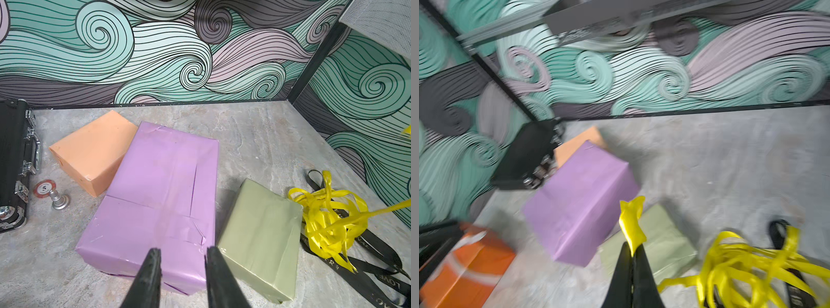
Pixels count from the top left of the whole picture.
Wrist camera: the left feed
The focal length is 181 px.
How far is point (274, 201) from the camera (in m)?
0.385
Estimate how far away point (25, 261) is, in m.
0.301
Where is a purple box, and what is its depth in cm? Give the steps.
Position in the image: (160, 186)
Opposite edges: (106, 192), (215, 221)
Span in the image = sqrt((215 - 106)^2 + (221 - 192)^2) = 113 px
Physical span ≈ 16.3 cm
Depth = focal length * physical span / span in the image = 181 * 16.3 / 113 = 26.1 cm
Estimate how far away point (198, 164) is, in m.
0.320
